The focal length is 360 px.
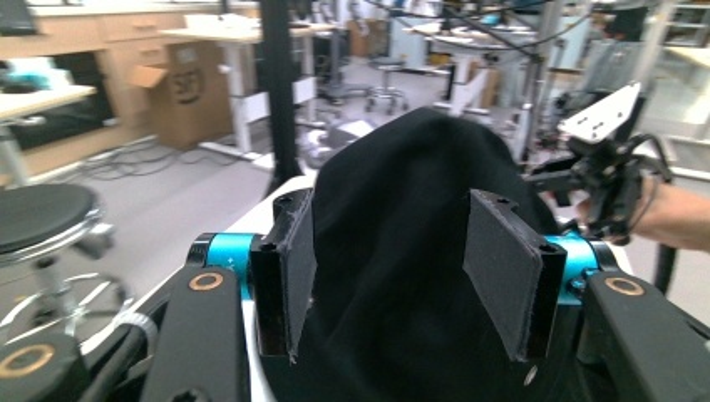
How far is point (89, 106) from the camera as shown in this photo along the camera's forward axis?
222.6cm

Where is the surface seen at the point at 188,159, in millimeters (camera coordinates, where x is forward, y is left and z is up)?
(2282, 1051, 258)

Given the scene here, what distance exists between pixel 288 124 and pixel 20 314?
1057 millimetres

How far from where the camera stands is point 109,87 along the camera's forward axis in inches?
90.14

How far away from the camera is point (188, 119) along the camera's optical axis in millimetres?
2356

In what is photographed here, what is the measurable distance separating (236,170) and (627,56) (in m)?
2.736

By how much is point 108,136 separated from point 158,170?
0.536 meters

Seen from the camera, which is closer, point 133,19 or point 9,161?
point 9,161

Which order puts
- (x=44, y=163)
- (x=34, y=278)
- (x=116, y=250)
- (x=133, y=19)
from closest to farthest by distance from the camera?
1. (x=34, y=278)
2. (x=116, y=250)
3. (x=44, y=163)
4. (x=133, y=19)

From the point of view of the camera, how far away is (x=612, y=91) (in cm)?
250.9

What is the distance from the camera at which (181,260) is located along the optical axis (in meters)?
1.472

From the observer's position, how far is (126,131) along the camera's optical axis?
96.06 inches

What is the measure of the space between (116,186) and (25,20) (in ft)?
2.826

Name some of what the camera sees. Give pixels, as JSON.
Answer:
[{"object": "hat", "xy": [419, 143]}]

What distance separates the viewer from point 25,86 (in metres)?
1.230

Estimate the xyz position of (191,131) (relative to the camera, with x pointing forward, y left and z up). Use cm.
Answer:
(240.1, 108.4, 46.0)

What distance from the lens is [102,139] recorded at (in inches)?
91.39

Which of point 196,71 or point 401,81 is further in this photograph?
point 401,81
